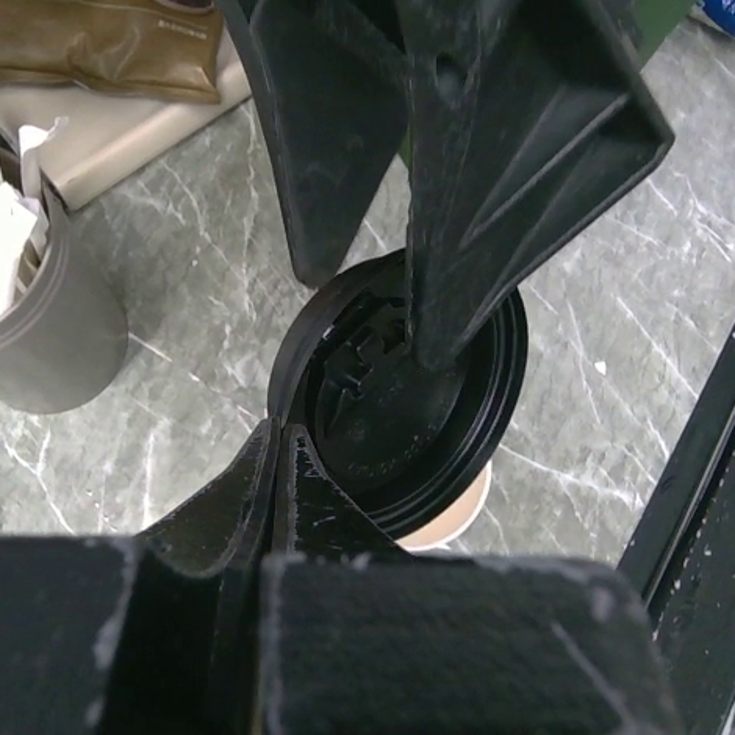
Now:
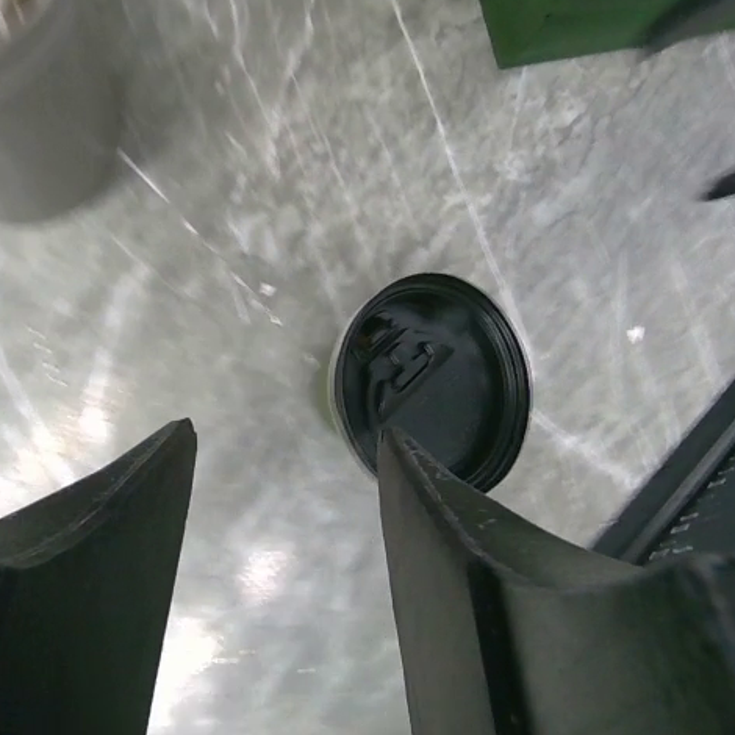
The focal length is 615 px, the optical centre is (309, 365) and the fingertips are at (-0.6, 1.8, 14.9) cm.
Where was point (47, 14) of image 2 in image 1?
[49, 268]
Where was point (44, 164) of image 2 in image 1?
[71, 364]
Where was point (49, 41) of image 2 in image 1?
[54, 283]
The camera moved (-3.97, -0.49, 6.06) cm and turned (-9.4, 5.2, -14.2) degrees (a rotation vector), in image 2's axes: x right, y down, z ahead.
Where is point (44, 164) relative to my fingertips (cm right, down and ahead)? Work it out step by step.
Match in image 1: (71, 364)
Lens distortion: small
Without the rotation = (71, 364) rotated by (9.4, -5.2, 14.2) degrees = (20, 191)
Parallax in y = 191 - 164 = 27 px
Pixels from centre = 191 - 365 = -174 px
Depth = (focal length × move down - pixels from centre × move ahead) / parallax = (615 × (-0.49) - (-174) × 6.06) / 27 = (-301.35 - (-1054.44)) / 27 = 753.09 / 27 = 27.9 cm
Right of the camera = (x - centre x) × depth / focal length = (44 - 309) × 27.9 / 615 = -12.0 cm
Down from the camera = (y - centre y) × depth / focal length = (164 - 365) × 27.9 / 615 = -9.1 cm
From the fingertips = (right, down, depth) - fingertips = (-12.0, -9.1, 27.9) - (-0.6, 1.8, 14.9) = (-11.4, -10.9, 13.0) cm
Is that point where the fingertips would close? no
